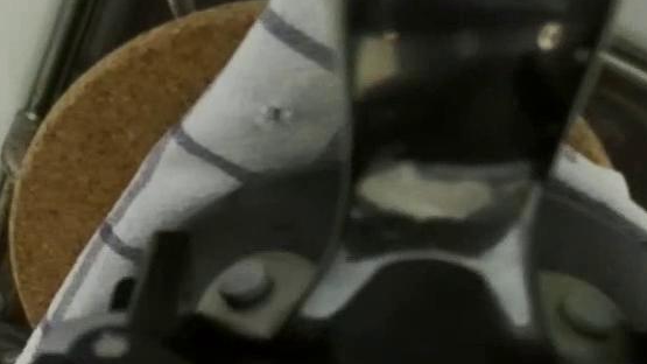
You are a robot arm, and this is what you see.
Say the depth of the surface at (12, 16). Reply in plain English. The distance from the camera to the surface at (12, 16) is 10.1 inches.
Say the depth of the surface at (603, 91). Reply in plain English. The distance from the camera to the surface at (603, 91) is 10.8 inches.
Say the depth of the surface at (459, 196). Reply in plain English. The distance from the camera to the surface at (459, 196) is 6.3 inches.
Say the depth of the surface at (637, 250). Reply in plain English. The distance from the camera to the surface at (637, 250) is 6.7 inches.
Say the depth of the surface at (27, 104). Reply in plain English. The distance from the camera to the surface at (27, 104) is 10.8 inches.
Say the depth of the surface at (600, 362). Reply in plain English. The distance from the camera to the surface at (600, 362) is 5.8 inches.
